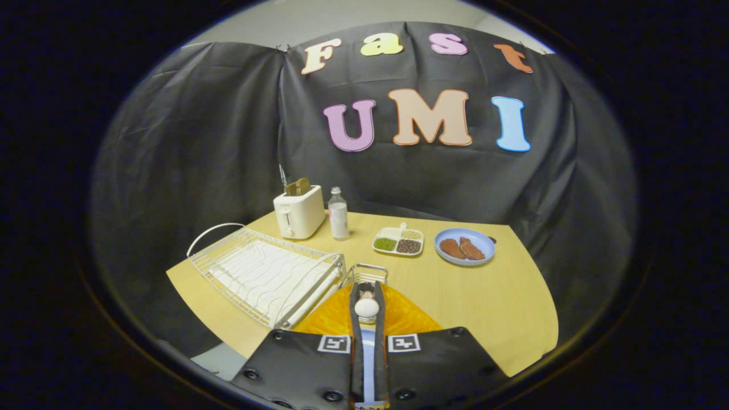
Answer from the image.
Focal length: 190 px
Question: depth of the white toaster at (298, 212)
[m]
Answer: Roughly 0.593 m.

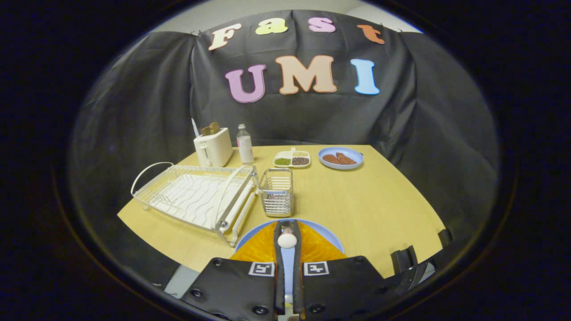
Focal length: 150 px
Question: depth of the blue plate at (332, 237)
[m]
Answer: Roughly 0.256 m.

